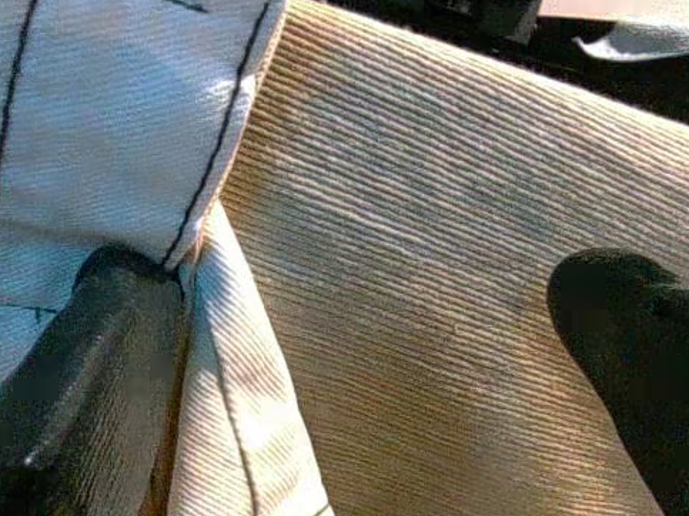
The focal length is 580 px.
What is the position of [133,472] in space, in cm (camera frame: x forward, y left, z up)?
(7.5, 2.8, -2.8)

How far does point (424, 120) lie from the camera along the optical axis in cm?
10.4

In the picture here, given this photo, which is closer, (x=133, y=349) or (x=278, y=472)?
(x=133, y=349)

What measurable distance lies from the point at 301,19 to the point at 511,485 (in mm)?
108

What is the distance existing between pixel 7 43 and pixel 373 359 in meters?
0.082

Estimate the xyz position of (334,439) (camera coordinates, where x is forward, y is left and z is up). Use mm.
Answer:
(124, 2, -39)

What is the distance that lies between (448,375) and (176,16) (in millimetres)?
83

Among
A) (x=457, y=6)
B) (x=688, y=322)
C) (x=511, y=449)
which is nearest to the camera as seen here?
(x=688, y=322)

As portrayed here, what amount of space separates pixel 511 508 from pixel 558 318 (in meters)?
0.060

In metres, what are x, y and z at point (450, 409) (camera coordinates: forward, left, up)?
(0.120, -0.022, -0.032)

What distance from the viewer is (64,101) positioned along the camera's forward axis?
3.09 inches

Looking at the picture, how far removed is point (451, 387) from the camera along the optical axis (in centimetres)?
11.8

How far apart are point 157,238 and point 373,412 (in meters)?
0.059

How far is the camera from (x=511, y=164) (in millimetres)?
108

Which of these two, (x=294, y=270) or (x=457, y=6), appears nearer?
(x=294, y=270)

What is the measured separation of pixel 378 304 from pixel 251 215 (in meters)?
0.030

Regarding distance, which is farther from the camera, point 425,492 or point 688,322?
point 425,492

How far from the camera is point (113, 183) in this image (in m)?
0.086

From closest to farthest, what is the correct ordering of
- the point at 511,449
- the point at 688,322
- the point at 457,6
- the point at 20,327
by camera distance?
the point at 688,322 → the point at 20,327 → the point at 511,449 → the point at 457,6

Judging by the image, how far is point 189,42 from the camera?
77mm

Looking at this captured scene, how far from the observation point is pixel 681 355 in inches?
2.87

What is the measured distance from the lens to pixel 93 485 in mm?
61

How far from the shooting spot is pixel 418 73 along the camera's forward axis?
0.332ft
